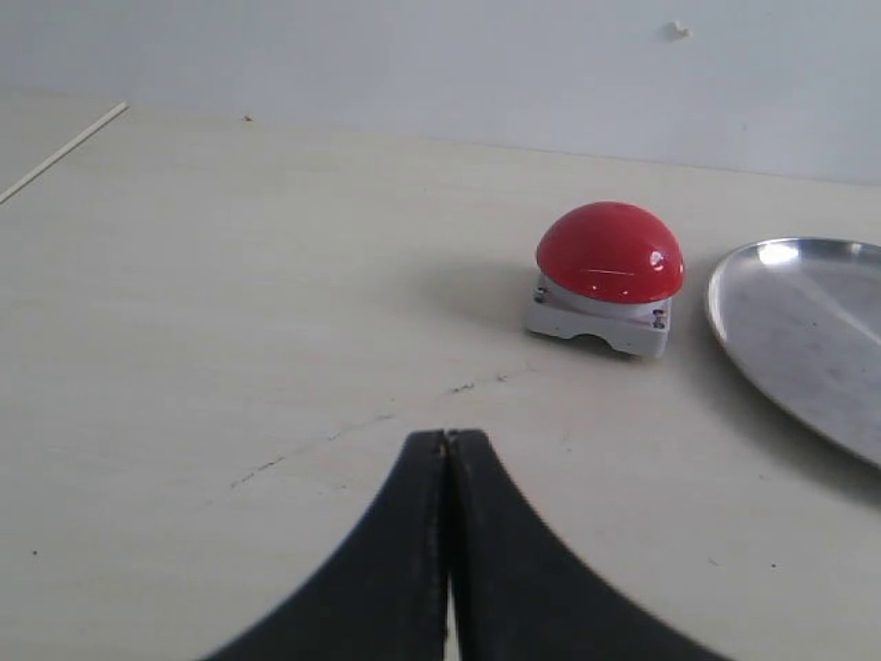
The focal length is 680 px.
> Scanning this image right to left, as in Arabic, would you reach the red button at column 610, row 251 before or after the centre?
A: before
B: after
A: before
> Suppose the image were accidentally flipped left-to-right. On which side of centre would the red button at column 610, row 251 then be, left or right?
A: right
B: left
B: left
